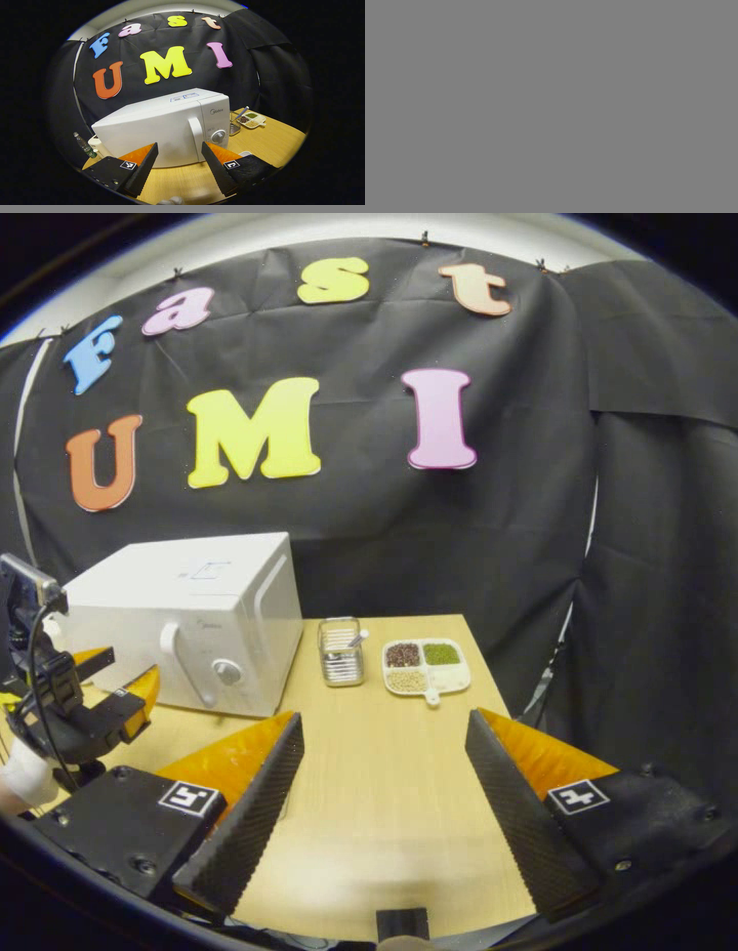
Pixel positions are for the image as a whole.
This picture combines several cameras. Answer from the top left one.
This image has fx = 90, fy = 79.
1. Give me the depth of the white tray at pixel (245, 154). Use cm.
19.2 centimeters
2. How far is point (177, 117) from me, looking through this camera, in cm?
17.9 centimeters
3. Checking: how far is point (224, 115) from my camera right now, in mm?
192 millimeters
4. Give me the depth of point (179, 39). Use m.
0.566 meters
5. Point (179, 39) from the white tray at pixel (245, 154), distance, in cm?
88.9 centimeters
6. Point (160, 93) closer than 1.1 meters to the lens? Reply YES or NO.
YES
